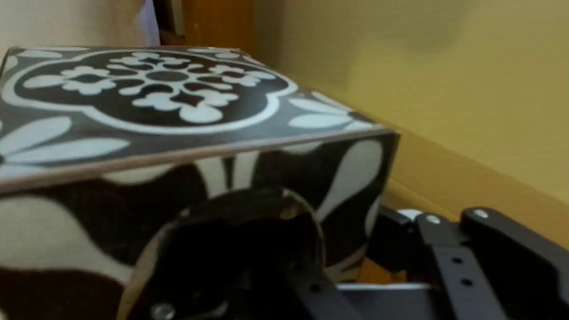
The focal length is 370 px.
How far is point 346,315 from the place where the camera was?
0.077m

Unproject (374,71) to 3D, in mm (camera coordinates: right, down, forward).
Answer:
(88, -87, 361)

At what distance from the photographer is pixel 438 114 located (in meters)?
0.333

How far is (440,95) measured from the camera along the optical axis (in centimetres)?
32.4

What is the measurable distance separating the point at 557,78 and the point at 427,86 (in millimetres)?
94

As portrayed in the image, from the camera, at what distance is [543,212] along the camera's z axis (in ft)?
0.991

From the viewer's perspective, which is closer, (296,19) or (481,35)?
(481,35)

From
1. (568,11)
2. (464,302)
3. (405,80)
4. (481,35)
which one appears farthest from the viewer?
(405,80)

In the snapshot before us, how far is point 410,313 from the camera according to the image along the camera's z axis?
0.294 ft

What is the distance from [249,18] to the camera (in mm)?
372

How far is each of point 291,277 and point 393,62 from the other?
295mm

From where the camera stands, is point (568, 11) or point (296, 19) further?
point (296, 19)

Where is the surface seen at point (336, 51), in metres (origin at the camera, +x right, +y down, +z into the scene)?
(0.053, -0.113, 0.384)

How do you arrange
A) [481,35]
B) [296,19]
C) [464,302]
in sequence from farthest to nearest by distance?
[296,19] → [481,35] → [464,302]

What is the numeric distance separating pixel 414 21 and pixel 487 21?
0.189 feet

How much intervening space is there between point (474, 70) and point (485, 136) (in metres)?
0.056

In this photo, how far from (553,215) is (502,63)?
0.416 ft

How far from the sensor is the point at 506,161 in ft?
1.007

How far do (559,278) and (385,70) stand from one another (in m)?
0.277

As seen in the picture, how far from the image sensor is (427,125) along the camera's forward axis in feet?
1.130

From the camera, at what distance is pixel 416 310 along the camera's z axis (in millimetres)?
90

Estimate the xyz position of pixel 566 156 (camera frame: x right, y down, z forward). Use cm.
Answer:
(20.5, -0.3, 27.5)

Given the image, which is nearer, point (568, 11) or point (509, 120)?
point (568, 11)
